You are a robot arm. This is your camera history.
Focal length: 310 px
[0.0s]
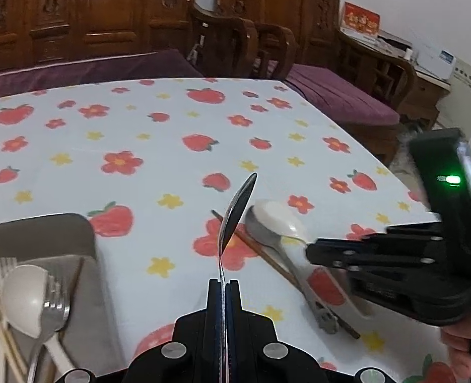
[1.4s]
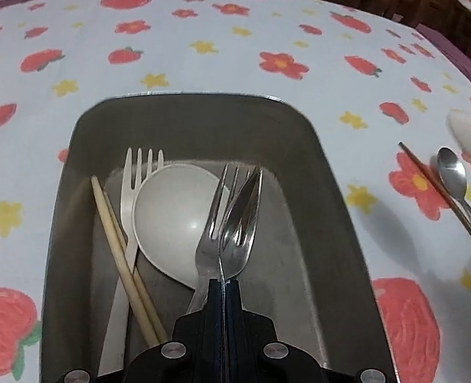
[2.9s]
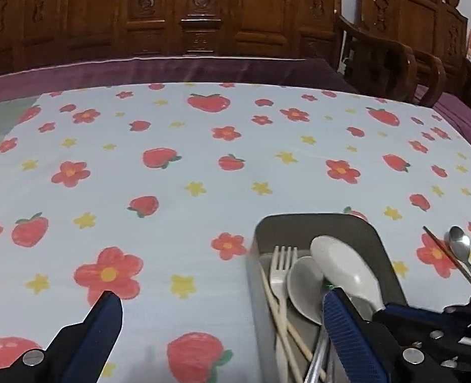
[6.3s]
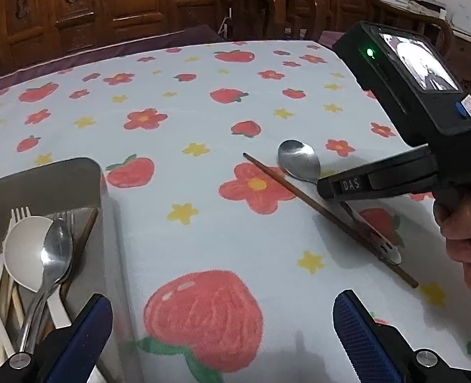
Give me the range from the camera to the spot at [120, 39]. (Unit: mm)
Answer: 1069mm
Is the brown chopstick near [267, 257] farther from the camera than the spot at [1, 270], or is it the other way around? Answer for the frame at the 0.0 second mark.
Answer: The brown chopstick near [267, 257]
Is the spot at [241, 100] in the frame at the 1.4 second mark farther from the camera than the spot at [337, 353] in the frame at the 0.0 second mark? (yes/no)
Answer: No
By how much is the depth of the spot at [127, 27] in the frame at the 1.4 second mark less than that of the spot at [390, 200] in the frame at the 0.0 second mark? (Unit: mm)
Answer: 128mm
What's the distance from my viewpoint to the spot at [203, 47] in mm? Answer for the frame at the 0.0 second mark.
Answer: 1035mm
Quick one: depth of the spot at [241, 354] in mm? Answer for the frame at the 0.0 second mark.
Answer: 80mm
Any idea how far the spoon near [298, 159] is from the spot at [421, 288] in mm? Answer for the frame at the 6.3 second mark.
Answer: 163mm
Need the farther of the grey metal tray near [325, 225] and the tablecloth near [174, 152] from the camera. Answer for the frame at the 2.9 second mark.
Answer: The tablecloth
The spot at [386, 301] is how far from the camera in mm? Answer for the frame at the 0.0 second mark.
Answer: 162mm
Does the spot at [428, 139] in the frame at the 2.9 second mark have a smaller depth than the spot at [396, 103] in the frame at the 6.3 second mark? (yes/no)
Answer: No
